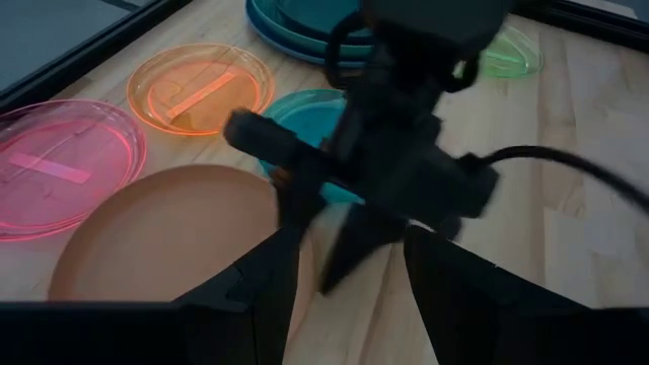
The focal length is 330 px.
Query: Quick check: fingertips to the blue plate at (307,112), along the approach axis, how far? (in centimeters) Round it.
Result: ~29 centimeters
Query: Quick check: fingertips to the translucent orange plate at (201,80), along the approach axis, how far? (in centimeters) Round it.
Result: ~31 centimeters
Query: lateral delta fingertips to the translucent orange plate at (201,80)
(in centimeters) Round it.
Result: Left: 16 centimeters
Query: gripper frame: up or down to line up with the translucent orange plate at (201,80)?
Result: Up
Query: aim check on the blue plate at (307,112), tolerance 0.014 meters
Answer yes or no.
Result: No
